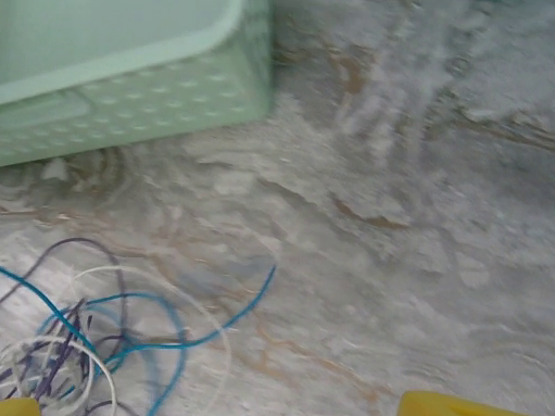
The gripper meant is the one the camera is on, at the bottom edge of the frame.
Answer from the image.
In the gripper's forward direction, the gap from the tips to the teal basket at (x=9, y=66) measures 11.6 in.
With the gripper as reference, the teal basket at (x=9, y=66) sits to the left.
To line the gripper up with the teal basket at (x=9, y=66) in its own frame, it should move 6.4 in left and 2.5 in up.
